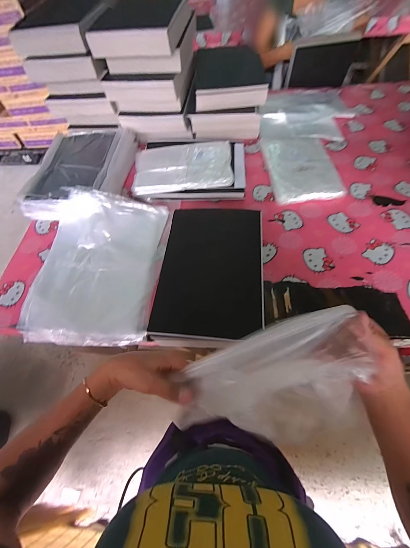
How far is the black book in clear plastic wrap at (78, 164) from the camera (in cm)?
87.4
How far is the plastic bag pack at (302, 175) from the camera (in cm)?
86.0
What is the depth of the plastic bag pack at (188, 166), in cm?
86.5
